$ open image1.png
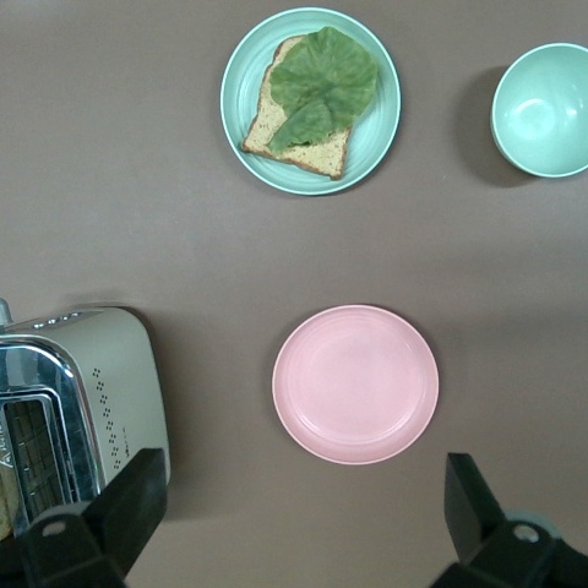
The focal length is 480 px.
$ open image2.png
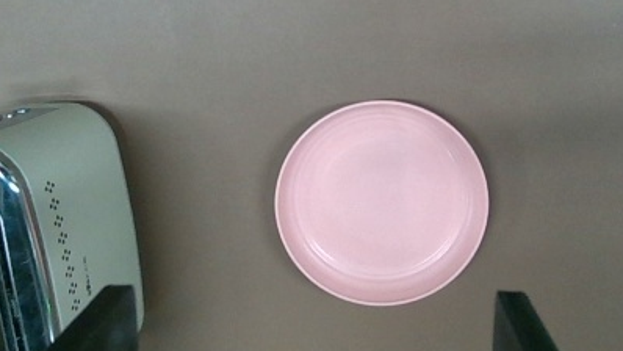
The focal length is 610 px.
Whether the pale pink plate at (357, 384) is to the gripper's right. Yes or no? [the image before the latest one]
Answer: yes
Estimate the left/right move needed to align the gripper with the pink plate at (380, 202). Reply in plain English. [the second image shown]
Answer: The lateral shift required before the jaws line up with the pink plate at (380, 202) is 3.6 cm right.
